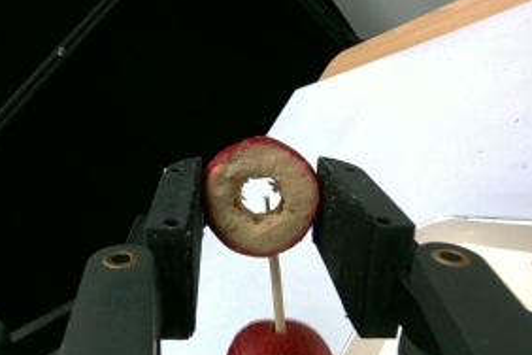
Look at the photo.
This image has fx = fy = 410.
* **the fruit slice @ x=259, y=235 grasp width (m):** 0.023
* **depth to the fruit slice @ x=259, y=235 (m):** 0.084
